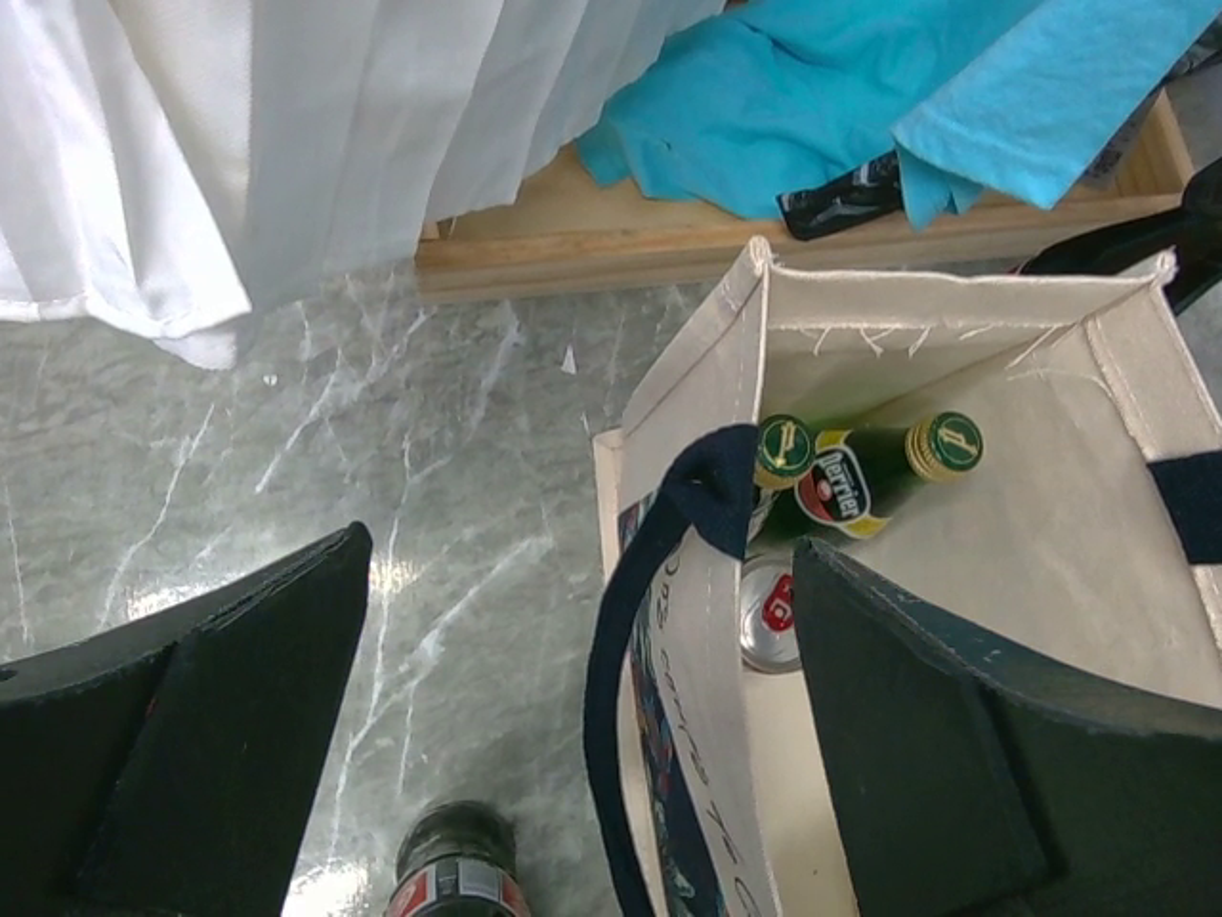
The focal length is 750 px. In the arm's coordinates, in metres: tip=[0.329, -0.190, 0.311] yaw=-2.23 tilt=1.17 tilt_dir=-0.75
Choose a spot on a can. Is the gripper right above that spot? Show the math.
Can: at (766, 593)
Where the gripper would land: (483, 631)
Error right in the image ≈ 0.112 m
Error up in the image ≈ 0.012 m
Image right, in the arm's axes = (cos(yaw), sin(yaw)) = (cos(-2.23), sin(-2.23)) = (-0.612, -0.790)
Image up, in the arm's axes = (-sin(yaw), cos(yaw)) = (0.790, -0.612)
Move = error right * image right + error up * image up = 0.112 * (-0.612, -0.790) + 0.012 * (0.790, -0.612) = (-0.059, -0.096) m
Target = tip + move = (0.329, -0.190) + (-0.059, -0.096) = (0.270, -0.286) m
Length of the move = sqrt((-0.059)^2 + (-0.096)^2) = 0.113 m
Lined up (within 0.02 m)? 0.113 >= 0.02, so no
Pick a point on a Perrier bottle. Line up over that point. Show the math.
Perrier bottle: at (867, 469)
Where the gripper would land: (483, 631)
Error right in the image ≈ 0.158 m
Error up in the image ≈ 0.068 m
Image right, in the arm's axes = (cos(yaw), sin(yaw)) = (cos(-2.23), sin(-2.23)) = (-0.612, -0.790)
Image up, in the arm's axes = (-sin(yaw), cos(yaw)) = (0.790, -0.612)
Move = error right * image right + error up * image up = 0.158 * (-0.612, -0.790) + 0.068 * (0.790, -0.612) = (-0.043, -0.166) m
Target = tip + move = (0.329, -0.190) + (-0.043, -0.166) = (0.286, -0.356) m
Length of the move = sqrt((-0.043)^2 + (-0.166)^2) = 0.171 m
Lined up to begin with (within 0.02 m)? 0.171 >= 0.02, so no
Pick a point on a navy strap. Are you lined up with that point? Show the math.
Navy strap: at (1190, 482)
Where the gripper would land: (483, 631)
Error right in the image ≈ 0.212 m
Error up in the image ≈ 0.040 m
Image right, in the arm's axes = (cos(yaw), sin(yaw)) = (cos(-2.23), sin(-2.23)) = (-0.612, -0.790)
Image up, in the arm's axes = (-sin(yaw), cos(yaw)) = (0.790, -0.612)
Move = error right * image right + error up * image up = 0.212 * (-0.612, -0.790) + 0.040 * (0.790, -0.612) = (-0.098, -0.192) m
Target = tip + move = (0.329, -0.190) + (-0.098, -0.192) = (0.231, -0.382) m
Length of the move = sqrt((-0.098)^2 + (-0.192)^2) = 0.216 m
Lined up (within 0.02 m)? 0.216 >= 0.02, so no
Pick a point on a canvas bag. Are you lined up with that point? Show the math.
Canvas bag: at (1075, 377)
Where the gripper would land: (483, 631)
Error right in the image ≈ 0.195 m
Error up in the image ≈ 0.084 m
Image right, in the arm's axes = (cos(yaw), sin(yaw)) = (cos(-2.23), sin(-2.23)) = (-0.612, -0.790)
Image up, in the arm's axes = (-sin(yaw), cos(yaw)) = (0.790, -0.612)
Move = error right * image right + error up * image up = 0.195 * (-0.612, -0.790) + 0.084 * (0.790, -0.612) = (-0.053, -0.205) m
Target = tip + move = (0.329, -0.190) + (-0.053, -0.205) = (0.276, -0.395) m
Length of the move = sqrt((-0.053)^2 + (-0.205)^2) = 0.212 m
Lined up (within 0.02 m)? 0.212 >= 0.02, so no
